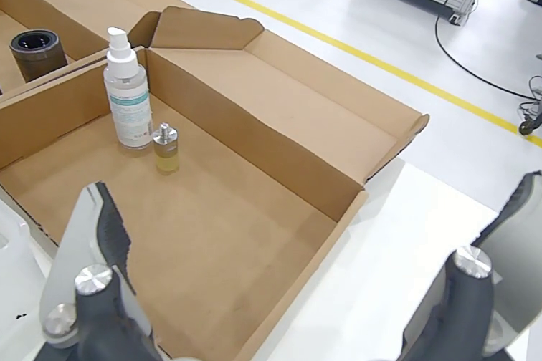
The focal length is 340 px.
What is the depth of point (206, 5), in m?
1.962
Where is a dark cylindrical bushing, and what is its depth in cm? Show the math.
Location: (38, 52)
Edge pixels: (16, 60), (59, 42)
Apparent size = √((59 - 16)² + (60 - 42)²) = 47 px
True size ≈ 4.9 cm
Depth = focal length × true size / apparent size = 340 × 4.9 / 47 = 35.4 cm
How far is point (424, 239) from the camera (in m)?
0.397
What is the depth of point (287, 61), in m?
0.579
